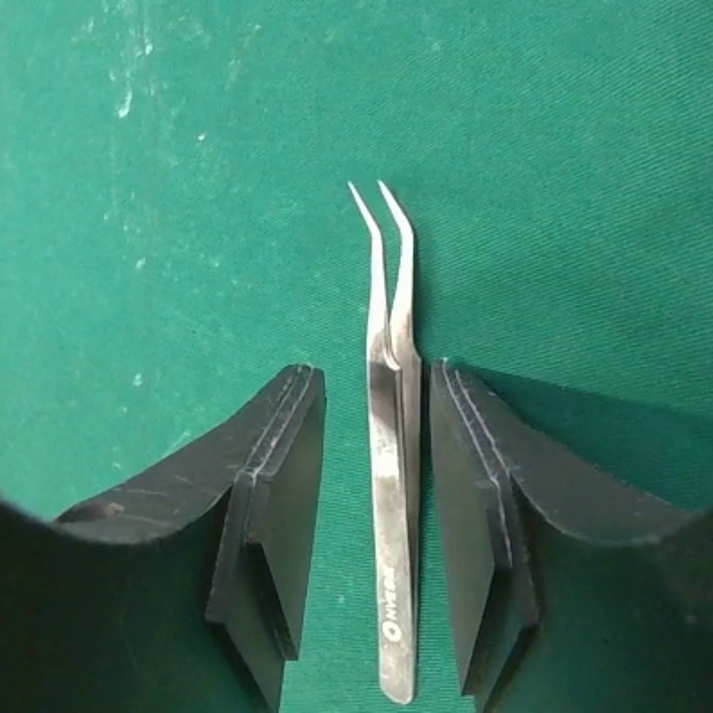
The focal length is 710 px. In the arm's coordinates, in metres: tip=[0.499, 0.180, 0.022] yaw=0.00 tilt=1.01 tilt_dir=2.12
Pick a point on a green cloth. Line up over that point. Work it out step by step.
Green cloth: at (647, 88)
Where the gripper would land: (396, 365)
Gap right in the image: about 0.053 m
Gap up in the image: about 0.054 m
Image right, in the arm's axes = (cos(yaw), sin(yaw)) = (cos(0.00), sin(0.00)) = (1.000, 0.000)
Image up, in the arm's axes = (-sin(yaw), cos(yaw)) = (0.000, 1.000)
Move = gap right * image right + gap up * image up = 0.053 * (1.000, 0.000) + 0.054 * (0.000, 1.000) = (0.053, 0.054) m
New position = tip + move = (0.499, 0.180) + (0.053, 0.054) = (0.552, 0.234) m
Length of the move = sqrt(0.053^2 + 0.054^2) = 0.076 m
Lined up already (within 0.02 m)? 0.076 >= 0.02, so no
